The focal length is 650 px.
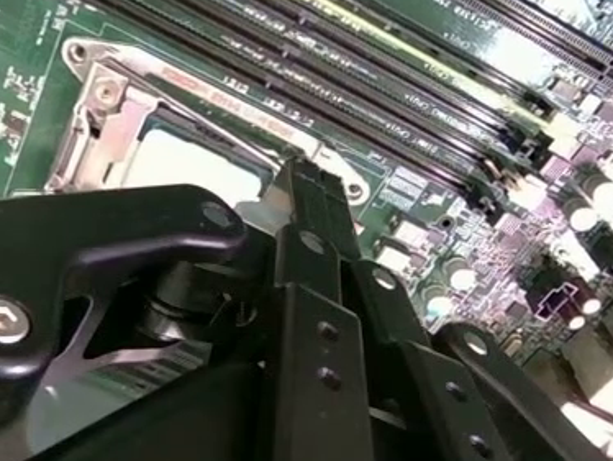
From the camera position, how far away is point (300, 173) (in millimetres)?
157

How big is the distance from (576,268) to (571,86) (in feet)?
0.21

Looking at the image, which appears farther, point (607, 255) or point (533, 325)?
point (533, 325)

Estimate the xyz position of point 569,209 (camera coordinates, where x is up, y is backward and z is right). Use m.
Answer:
(0.007, -0.209, 0.081)

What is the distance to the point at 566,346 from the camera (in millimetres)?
237

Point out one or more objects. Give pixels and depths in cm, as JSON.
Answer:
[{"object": "cpu", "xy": [181, 156], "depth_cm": 19.4}]

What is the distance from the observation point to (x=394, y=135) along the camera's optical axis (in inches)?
7.83

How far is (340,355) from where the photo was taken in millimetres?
91

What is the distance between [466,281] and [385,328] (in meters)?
0.11

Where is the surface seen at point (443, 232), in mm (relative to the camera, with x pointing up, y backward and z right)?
(-1, -217, 44)

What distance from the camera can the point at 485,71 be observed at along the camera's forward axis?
0.19m

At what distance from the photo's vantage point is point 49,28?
7.23 inches

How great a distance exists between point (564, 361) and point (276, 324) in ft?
0.57

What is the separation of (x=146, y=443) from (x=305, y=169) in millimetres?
100

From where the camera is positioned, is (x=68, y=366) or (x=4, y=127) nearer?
(x=68, y=366)

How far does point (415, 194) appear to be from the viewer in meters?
0.21

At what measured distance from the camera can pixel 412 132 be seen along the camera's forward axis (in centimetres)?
19.7

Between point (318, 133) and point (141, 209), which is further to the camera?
point (318, 133)
